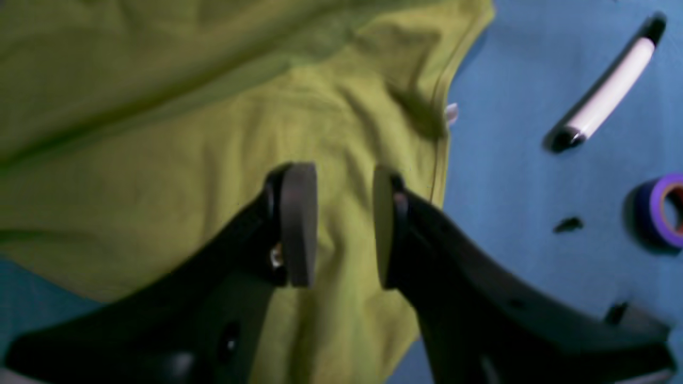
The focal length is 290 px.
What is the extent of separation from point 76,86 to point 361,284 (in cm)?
31.4

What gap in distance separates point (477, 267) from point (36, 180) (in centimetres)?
35.9

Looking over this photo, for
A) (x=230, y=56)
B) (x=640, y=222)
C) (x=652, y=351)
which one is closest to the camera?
(x=652, y=351)

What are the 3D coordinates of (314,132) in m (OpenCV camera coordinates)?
(-0.023, -0.049, 0.239)

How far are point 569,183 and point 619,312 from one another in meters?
0.09

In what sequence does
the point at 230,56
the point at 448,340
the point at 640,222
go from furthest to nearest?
the point at 230,56 → the point at 640,222 → the point at 448,340

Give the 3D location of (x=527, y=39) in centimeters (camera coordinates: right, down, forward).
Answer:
(14.6, -12.1, 23.0)

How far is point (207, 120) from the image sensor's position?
248mm

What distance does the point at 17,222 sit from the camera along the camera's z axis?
0.25m

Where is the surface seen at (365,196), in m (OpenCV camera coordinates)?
(0.018, 0.003, 0.227)

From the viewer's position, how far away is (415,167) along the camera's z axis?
0.738 feet

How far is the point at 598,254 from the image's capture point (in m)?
0.20

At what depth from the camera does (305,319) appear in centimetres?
21.8

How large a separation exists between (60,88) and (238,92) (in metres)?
0.18

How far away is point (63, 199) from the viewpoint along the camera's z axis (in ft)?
0.82

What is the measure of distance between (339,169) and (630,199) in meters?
0.21

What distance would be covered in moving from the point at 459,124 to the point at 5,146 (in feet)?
1.34

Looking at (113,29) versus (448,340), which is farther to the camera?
(113,29)

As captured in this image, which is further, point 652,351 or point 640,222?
point 640,222

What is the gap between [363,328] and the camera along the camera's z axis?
21.3cm

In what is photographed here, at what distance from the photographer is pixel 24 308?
0.24m

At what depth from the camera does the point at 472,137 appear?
8.82 inches
